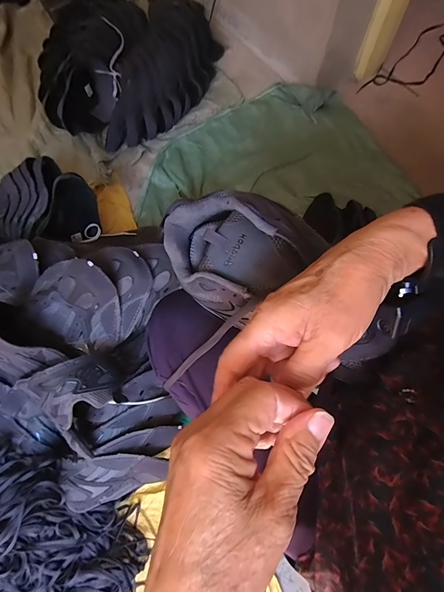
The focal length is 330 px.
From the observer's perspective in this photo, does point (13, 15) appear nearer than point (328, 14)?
No

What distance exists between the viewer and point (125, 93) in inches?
36.52

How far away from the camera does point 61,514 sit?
1.968 feet

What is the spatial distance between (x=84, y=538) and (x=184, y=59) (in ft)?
4.024

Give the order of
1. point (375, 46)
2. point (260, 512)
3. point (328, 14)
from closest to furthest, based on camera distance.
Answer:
point (260, 512) < point (328, 14) < point (375, 46)

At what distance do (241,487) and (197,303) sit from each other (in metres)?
0.243

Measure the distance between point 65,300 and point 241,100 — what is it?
2.940 feet

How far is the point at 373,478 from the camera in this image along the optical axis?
236 millimetres

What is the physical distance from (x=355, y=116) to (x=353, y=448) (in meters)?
1.121

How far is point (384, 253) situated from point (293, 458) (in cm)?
13.2

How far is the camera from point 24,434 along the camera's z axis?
63.4cm

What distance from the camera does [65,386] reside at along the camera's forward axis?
1.661 ft

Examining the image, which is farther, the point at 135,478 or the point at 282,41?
the point at 282,41

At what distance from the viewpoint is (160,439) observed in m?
0.632

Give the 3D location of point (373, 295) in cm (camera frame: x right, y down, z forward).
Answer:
(9.2, 0.0, 19.9)

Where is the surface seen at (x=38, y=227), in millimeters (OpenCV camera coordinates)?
(-423, -155, 775)

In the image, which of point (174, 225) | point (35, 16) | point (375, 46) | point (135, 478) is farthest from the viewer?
point (35, 16)

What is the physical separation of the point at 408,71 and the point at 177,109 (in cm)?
80.3

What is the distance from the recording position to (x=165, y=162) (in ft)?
3.258

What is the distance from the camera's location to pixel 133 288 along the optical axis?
56.9 centimetres

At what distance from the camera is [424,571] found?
0.178 metres

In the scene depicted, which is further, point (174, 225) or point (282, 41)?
point (282, 41)

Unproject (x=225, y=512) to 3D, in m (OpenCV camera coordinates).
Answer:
(0.002, 0.097, 0.142)
